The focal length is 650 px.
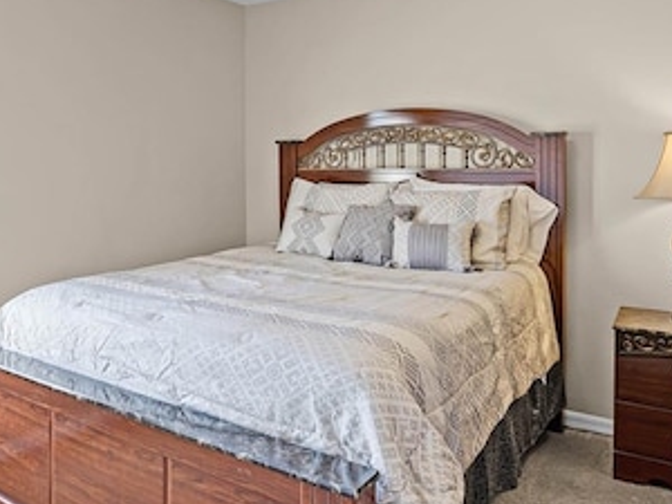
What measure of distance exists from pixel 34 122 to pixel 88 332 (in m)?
1.46

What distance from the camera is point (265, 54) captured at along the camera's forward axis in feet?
14.9

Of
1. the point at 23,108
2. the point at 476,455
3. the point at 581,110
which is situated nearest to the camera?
the point at 476,455

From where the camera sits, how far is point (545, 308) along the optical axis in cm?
344

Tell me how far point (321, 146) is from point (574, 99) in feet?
5.00

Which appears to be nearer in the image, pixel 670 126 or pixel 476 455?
pixel 476 455

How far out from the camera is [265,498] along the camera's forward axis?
1.71m

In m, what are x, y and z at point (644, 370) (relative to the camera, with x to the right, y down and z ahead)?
(1.27, 0.49, 3.07)

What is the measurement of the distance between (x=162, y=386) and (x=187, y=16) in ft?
9.47

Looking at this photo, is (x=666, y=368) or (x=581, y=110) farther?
(x=581, y=110)

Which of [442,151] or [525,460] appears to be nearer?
[525,460]

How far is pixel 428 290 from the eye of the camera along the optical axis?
9.06 feet

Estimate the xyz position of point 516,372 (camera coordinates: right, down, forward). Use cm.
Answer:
(70, 47, 281)

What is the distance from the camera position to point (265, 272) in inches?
122

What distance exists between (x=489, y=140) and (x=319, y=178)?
1095mm

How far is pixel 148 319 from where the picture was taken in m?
2.13

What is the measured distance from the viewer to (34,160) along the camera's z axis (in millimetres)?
3073

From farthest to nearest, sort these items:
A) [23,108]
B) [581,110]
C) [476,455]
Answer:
1. [581,110]
2. [23,108]
3. [476,455]

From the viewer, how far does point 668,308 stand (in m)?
3.55

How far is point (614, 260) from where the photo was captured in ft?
11.9

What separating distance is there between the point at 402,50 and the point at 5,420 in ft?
9.98

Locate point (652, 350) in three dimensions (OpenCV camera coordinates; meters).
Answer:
(1.31, 0.40, 3.06)

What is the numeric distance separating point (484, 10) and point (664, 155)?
1291 mm
